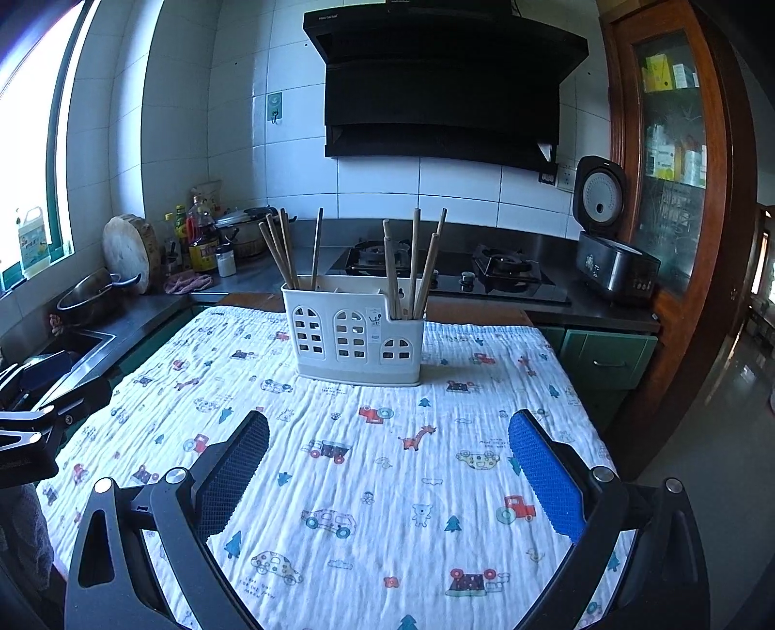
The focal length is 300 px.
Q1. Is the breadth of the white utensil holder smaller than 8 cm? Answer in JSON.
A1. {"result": false}

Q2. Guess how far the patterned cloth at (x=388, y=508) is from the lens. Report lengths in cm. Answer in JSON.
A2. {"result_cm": 26.0}

